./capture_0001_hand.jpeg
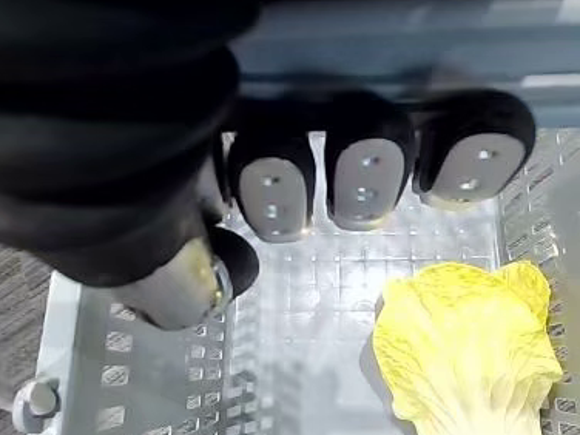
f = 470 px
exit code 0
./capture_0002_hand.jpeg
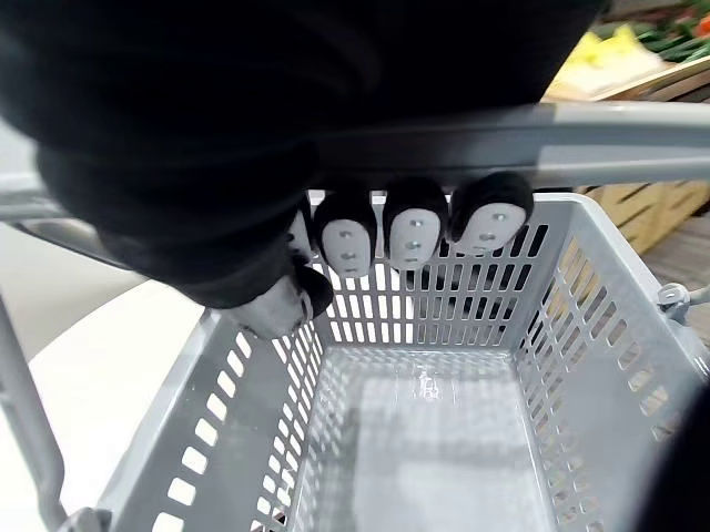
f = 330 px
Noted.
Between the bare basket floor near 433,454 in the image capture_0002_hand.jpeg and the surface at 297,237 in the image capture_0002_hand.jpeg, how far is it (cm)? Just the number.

29.8

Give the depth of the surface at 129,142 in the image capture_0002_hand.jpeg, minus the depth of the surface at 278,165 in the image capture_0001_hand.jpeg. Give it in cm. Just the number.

-4.0

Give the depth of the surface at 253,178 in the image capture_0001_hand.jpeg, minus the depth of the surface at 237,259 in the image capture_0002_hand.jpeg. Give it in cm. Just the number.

2.6

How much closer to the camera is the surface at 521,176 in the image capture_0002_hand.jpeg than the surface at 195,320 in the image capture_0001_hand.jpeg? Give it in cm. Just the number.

2.1

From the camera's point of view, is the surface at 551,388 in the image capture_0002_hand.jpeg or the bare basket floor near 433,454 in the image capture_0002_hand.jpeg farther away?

bare basket floor near 433,454 in the image capture_0002_hand.jpeg

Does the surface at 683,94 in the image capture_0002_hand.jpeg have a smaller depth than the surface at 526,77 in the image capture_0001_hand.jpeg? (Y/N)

N.

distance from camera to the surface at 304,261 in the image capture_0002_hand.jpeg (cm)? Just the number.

9.3

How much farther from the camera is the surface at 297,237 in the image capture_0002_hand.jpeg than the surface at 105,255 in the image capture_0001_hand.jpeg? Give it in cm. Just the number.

2.1

